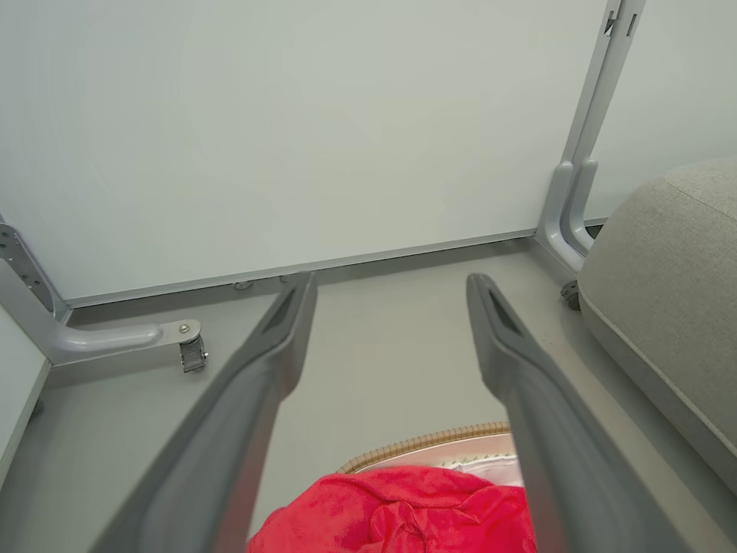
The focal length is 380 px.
[request] What is the distance between the camera and pixel (375, 522)?
[reply] It's roughly 13.2 inches from the lens.
[request] What is the distance between the camera and pixel (8, 352)?
[reply] It's roughly 19.2 inches from the lens.
[request] What is the distance between the camera and the red garment at (395, 515)?
[reply] It's roughly 13.3 inches from the lens.
[request] What is the distance between the camera and pixel (577, 28)?
[reply] It's roughly 23.9 inches from the lens.
[request] What is the distance between the camera and pixel (34, 78)?
[reply] It's roughly 19.1 inches from the lens.
